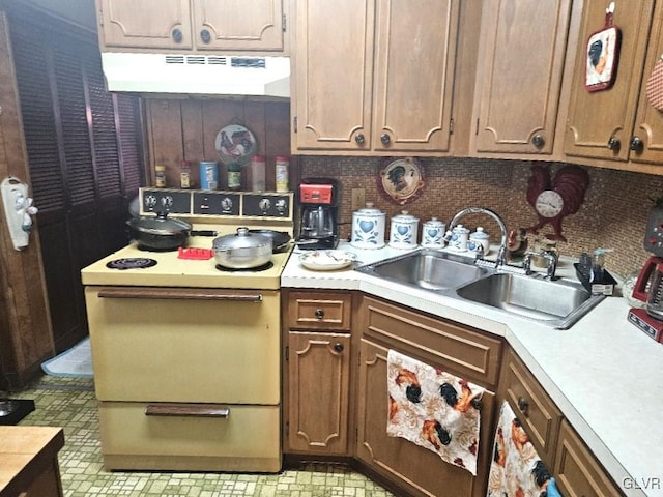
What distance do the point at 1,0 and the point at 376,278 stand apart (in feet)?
7.60

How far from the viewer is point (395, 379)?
1.64 meters

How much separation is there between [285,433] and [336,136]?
128 cm

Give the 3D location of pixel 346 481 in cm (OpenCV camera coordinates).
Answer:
(6, 100, 192)

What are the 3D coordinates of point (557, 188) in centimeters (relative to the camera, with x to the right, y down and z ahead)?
(101, -27, 201)

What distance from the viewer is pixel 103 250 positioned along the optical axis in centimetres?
336

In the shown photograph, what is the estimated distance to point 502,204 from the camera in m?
2.19

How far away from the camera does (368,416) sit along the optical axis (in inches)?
71.0

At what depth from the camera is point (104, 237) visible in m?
3.34

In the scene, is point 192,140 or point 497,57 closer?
point 497,57

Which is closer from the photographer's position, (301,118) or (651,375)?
(651,375)

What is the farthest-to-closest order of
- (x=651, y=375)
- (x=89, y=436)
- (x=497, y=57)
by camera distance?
1. (x=89, y=436)
2. (x=497, y=57)
3. (x=651, y=375)

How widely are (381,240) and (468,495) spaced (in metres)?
1.11

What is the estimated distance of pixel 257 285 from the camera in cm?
170

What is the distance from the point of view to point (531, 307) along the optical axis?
177 centimetres

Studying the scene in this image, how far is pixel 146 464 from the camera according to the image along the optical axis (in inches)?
75.9

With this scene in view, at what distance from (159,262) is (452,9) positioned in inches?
60.3

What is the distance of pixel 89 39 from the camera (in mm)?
3041

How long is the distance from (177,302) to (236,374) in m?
0.37

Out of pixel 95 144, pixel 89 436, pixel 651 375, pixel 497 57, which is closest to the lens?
pixel 651 375

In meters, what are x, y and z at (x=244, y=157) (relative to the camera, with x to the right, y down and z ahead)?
(-0.44, -0.46, 2.29)

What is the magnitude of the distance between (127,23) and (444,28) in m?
1.29

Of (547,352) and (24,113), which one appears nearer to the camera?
(547,352)
